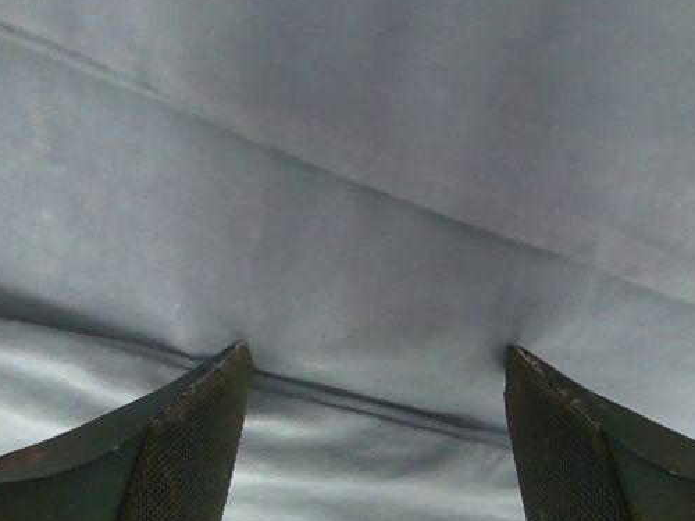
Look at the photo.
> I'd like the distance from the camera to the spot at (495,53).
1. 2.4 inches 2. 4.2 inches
2. 4.2 inches
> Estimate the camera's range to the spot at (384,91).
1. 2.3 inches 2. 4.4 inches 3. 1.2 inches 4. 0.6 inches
2. 4.4 inches
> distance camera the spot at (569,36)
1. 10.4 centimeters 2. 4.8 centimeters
1. 10.4 centimeters
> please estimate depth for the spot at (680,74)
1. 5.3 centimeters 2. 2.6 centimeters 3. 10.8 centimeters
3. 10.8 centimeters
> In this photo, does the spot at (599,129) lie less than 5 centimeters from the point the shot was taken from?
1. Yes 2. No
2. No
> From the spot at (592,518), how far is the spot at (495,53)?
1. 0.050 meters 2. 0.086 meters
2. 0.086 meters
